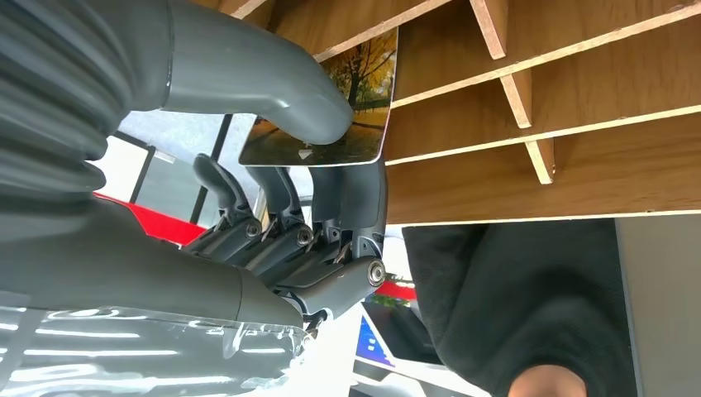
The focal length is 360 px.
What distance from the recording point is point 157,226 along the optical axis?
2.291ft

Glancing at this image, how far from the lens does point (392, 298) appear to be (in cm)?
123.1

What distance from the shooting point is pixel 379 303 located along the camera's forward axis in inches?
47.63

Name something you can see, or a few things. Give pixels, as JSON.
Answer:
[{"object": "card", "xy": [373, 117]}]
